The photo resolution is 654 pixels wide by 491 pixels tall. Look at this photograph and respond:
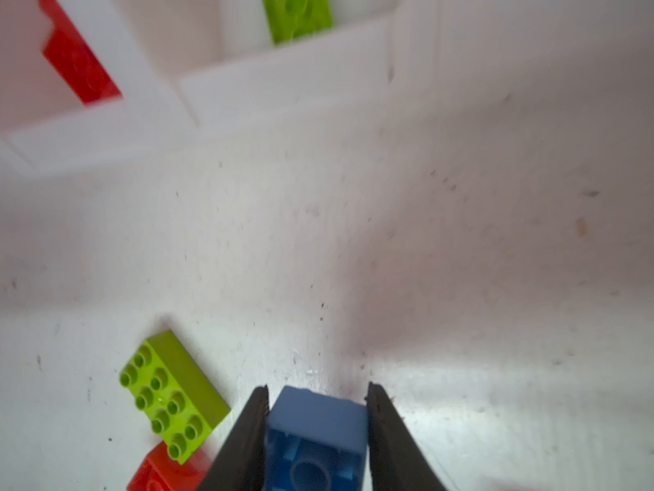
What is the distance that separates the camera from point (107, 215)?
0.187m

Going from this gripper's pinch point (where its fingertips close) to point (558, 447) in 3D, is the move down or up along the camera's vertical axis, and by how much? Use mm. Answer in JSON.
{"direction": "down", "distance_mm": 33}

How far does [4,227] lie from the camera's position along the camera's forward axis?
0.214 metres

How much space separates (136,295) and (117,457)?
0.365ft

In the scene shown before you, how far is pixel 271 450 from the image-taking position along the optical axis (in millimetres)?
79

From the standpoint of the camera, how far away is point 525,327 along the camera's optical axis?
0.130 m

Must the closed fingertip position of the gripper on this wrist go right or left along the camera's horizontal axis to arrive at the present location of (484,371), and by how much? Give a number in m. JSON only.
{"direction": "right", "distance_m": 0.080}

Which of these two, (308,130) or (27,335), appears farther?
(27,335)

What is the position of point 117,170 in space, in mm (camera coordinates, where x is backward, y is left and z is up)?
(-185, 147, 49)

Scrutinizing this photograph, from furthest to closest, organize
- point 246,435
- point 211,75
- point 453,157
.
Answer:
point 453,157 > point 211,75 > point 246,435

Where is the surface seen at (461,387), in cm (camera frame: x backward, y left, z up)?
(-13.6, -6.4, -6.4)

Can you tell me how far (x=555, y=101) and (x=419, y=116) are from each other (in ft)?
0.183

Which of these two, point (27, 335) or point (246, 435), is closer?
point (246, 435)

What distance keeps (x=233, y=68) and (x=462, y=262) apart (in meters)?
0.131

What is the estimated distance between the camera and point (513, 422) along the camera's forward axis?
0.432 ft

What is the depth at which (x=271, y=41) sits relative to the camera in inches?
5.99

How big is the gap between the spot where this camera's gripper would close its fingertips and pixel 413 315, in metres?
0.070

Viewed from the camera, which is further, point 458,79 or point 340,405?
point 458,79

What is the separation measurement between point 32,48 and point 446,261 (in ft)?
0.912

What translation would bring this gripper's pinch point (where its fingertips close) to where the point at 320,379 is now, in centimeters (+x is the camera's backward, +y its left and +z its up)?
(-5.8, -0.2, -1.9)

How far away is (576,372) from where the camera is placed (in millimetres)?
126

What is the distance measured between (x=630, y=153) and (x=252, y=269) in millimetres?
181

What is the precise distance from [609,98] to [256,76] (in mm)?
147

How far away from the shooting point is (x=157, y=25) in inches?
4.59

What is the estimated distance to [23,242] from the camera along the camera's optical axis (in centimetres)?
20.9

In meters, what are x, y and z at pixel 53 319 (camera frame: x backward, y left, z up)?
(-0.202, 0.213, -0.054)

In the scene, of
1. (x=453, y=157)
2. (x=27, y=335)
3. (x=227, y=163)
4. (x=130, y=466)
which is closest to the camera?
(x=453, y=157)
